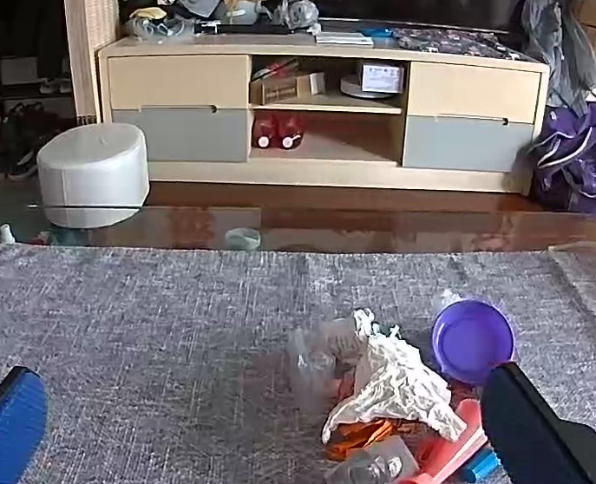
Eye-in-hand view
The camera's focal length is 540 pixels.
Which object has the greater depth, the point at (x=498, y=419) or the purple lid @ (x=473, y=343)?
the purple lid @ (x=473, y=343)
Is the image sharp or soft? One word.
Soft
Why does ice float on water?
Ice is less dense than liquid water, so it floats.
How far away from the viewer does the pink cone @ (x=445, y=464) sit? Answer in mm.
330mm
What's the as-the-crow-flies distance from the white stool @ (x=94, y=173) to the pink cone @ (x=445, y=464)? Answer in mm.
1189mm
For this image, is the grey table mat @ (x=137, y=356) less than 1000mm away from the camera? Answer yes or no.
yes
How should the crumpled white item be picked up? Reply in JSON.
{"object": "crumpled white item", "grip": "gentle pinch on a raised fold", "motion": "lift slowly straight up", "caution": "avoid snagging nearby items"}
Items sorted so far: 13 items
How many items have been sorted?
13 items so far.
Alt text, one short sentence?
A small pile of assorted items sits on a grey cloth in front of a wooden TV cabinet.
